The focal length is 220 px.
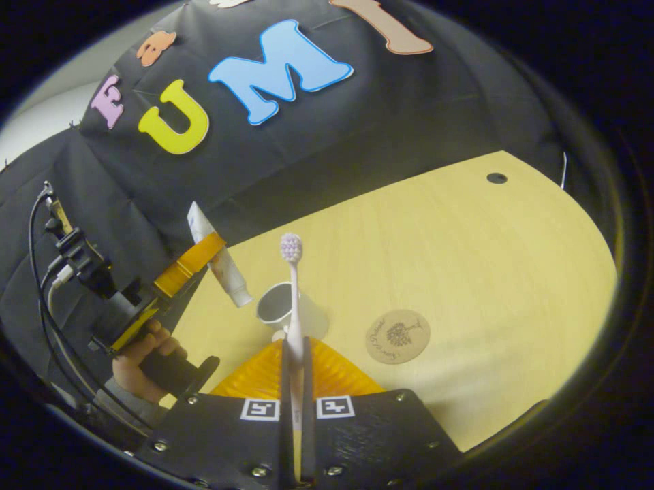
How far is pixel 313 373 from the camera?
92mm

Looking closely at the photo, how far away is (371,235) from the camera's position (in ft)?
1.57

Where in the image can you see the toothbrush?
(292,300)

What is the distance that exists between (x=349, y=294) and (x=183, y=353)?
0.28 m

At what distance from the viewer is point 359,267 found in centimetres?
41.7

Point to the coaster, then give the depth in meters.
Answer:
(398,336), 0.263 meters

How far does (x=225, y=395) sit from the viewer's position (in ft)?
0.21

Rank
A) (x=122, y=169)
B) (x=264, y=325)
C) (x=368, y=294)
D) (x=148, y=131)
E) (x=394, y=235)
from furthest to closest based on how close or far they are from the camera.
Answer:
(x=122, y=169), (x=148, y=131), (x=394, y=235), (x=264, y=325), (x=368, y=294)

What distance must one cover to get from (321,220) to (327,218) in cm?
1.9

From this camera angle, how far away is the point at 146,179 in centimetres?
66.7

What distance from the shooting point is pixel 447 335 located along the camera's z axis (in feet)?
0.75

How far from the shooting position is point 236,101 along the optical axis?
0.48 m

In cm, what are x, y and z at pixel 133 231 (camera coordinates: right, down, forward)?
(-87.6, -8.0, 71.3)

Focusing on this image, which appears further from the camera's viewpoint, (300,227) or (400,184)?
(300,227)

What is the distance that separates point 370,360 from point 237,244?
73.3cm

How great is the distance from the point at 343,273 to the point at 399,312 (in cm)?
15.7

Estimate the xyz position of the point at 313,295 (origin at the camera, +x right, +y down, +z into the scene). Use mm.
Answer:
(-25, 111, 410)

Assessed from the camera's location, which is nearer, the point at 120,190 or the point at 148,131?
the point at 148,131

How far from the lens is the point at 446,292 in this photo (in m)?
0.28

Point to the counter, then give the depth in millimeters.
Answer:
(471, 272), 282 millimeters

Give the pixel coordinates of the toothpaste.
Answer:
(219, 257)
